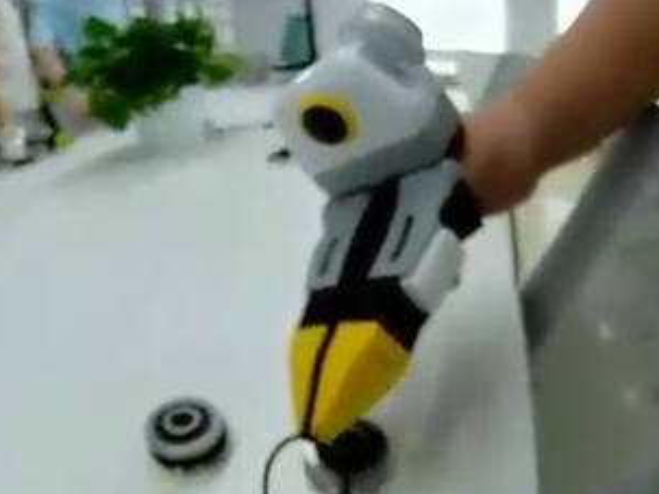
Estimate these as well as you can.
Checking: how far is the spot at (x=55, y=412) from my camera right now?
0.240 metres or so.
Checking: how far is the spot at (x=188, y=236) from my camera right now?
0.480 metres or so.
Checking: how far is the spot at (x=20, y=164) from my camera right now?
1.010 metres or so.
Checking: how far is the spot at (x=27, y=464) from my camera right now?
0.198 metres or so.
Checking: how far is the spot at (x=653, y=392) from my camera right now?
0.202 metres or so.
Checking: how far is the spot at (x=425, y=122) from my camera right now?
0.196 metres or so.
